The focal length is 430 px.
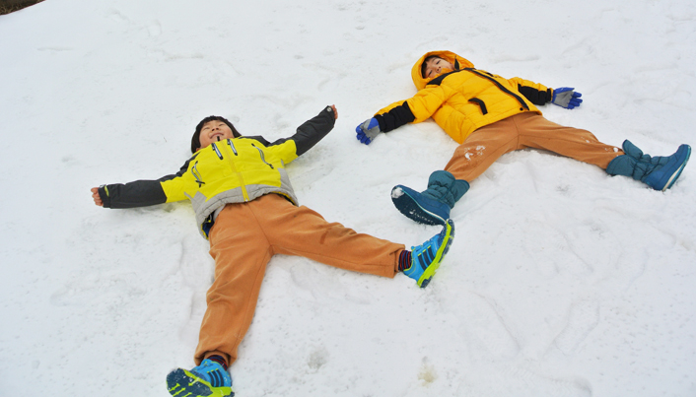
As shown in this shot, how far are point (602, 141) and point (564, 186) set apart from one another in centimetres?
71

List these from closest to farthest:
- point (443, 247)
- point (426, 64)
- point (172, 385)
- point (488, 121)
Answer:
point (172, 385), point (443, 247), point (488, 121), point (426, 64)

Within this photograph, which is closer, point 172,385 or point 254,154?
point 172,385

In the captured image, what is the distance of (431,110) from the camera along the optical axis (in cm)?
321

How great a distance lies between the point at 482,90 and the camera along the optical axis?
311 centimetres

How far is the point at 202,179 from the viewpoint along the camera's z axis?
252 centimetres

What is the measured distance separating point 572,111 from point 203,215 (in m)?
2.82

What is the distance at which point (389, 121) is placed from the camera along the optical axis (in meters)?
3.12

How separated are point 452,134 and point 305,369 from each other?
6.50 feet

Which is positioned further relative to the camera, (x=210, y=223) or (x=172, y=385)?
(x=210, y=223)

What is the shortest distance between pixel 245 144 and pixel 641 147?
8.80 feet

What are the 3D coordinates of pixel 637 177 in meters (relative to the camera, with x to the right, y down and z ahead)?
(1.74, -0.12, 2.57)

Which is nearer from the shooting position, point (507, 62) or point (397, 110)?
point (397, 110)

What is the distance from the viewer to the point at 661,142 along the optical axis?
2.99 meters

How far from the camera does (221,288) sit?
2.04m

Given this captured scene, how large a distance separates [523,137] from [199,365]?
238 centimetres

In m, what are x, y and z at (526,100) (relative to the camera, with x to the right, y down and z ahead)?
(1.26, -0.69, 3.02)

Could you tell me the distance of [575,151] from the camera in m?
2.77

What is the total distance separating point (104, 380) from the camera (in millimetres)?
1874

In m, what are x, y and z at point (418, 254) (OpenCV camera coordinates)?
(0.34, 0.27, 2.07)

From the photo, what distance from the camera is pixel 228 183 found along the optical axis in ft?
8.05

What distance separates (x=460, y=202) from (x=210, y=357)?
5.28 ft

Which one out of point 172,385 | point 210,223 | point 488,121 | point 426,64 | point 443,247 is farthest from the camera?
point 426,64
